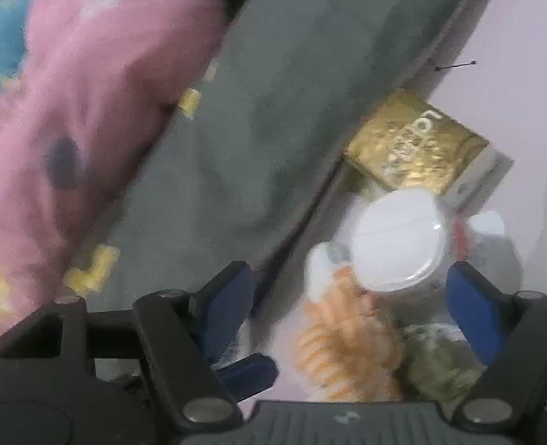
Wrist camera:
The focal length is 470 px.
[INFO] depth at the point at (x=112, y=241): 40.5 cm
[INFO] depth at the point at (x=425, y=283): 18.6 cm
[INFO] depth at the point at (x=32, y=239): 42.8 cm
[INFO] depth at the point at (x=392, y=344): 19.9 cm
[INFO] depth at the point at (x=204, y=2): 42.7 cm
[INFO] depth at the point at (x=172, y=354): 7.5 cm
